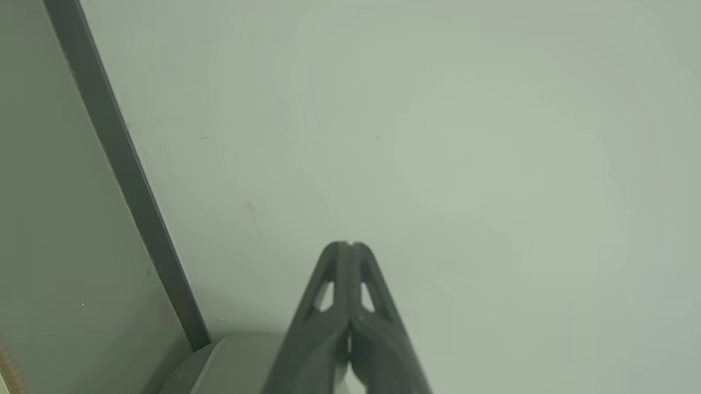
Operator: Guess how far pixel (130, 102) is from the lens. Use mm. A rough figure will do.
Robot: 653 mm
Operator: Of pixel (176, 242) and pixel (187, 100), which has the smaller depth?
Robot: pixel (187, 100)
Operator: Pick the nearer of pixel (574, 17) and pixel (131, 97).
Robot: pixel (574, 17)
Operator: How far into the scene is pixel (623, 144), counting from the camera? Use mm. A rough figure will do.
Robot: 593 mm
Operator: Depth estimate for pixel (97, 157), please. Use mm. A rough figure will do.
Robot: 674 mm
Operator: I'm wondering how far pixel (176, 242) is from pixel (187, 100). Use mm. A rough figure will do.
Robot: 260 mm
